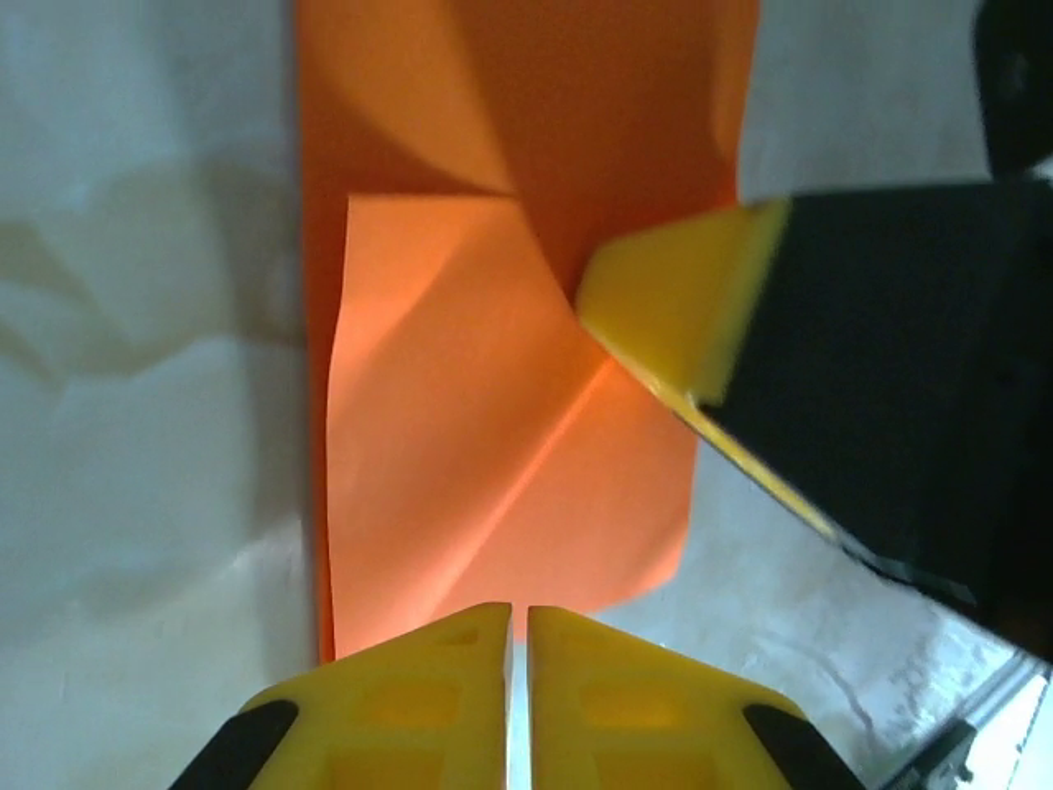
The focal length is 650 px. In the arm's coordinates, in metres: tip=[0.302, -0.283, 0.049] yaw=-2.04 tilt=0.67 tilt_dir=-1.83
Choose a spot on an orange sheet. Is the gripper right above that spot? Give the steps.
Orange sheet: at (517, 132)
Going straight down, the gripper lands at: (410, 541)
Error right in the picture ≈ 0.023 m
Error up in the picture ≈ 0.070 m
Picture right, in the arm's axes = (cos(yaw), sin(yaw)) = (cos(-2.04), sin(-2.04)) = (-0.452, -0.892)
Picture up, in the arm's axes = (-sin(yaw), cos(yaw)) = (0.892, -0.452)
Move = error right × picture right + error up × picture up = 0.023 × (-0.452, -0.892) + 0.070 × (0.892, -0.452) = (0.052, -0.052) m
New position = tip + move = (0.302, -0.283) + (0.052, -0.052) = (0.354, -0.335) m
Length of the move = √(0.052² + (-0.052)²) = 0.074 m
Lined up (within 0.02 m)? 0.074 ≥ 0.02, so no
